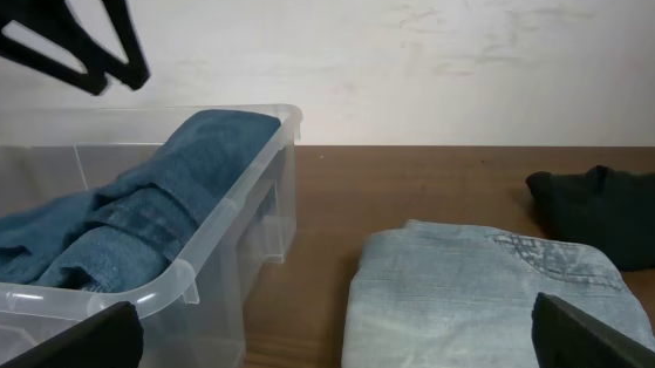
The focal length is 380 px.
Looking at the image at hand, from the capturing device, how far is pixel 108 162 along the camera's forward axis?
1.502ft

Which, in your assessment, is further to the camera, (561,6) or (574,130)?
(574,130)

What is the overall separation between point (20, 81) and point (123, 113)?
16.54 inches

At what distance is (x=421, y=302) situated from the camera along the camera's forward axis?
269mm

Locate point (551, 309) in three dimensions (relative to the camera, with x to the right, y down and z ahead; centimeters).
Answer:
(5.0, 2.8, 8.4)

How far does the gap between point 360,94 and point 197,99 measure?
276 millimetres

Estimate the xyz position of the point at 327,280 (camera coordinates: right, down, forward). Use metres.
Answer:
(0.000, 0.092, 0.362)

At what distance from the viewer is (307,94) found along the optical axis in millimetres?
608

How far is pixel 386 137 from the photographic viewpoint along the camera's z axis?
623 millimetres

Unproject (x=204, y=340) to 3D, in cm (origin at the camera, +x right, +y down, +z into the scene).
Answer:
(-8.0, 10.1, 24.4)

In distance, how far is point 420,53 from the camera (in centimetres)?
55.2

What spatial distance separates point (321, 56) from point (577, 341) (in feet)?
1.810

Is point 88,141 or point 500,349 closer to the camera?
point 500,349

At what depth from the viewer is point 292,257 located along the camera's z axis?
1.301ft

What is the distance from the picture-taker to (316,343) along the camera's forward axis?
0.985 ft

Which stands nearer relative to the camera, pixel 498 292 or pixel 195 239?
pixel 195 239

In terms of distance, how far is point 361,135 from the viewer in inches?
24.68

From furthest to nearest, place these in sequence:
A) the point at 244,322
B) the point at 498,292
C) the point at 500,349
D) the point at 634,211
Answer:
the point at 634,211, the point at 244,322, the point at 498,292, the point at 500,349

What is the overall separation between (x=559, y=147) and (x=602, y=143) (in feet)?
0.196

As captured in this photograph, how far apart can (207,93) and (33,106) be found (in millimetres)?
357

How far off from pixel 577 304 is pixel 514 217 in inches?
7.40

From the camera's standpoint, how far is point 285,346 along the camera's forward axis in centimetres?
29.9

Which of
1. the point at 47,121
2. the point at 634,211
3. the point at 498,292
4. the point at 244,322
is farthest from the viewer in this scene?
the point at 47,121
